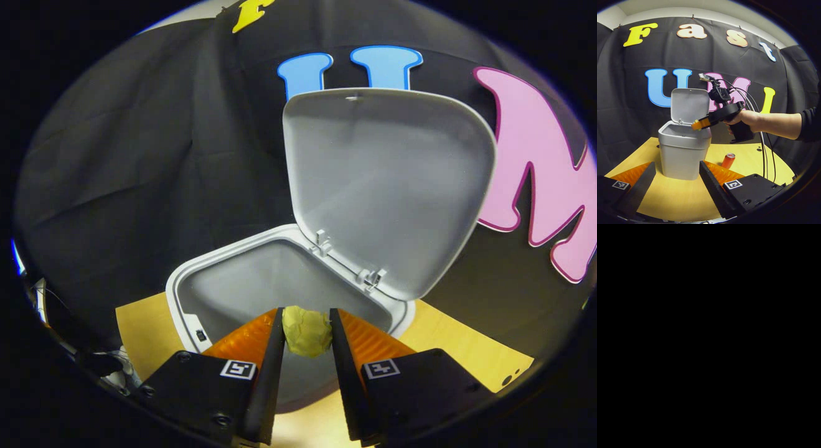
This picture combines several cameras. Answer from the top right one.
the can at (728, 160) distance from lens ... 20 in.
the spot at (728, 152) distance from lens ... 29 in.
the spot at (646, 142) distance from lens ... 25 in.
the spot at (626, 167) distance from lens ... 12 in.
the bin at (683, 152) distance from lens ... 13 in.
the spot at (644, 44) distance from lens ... 19 in.
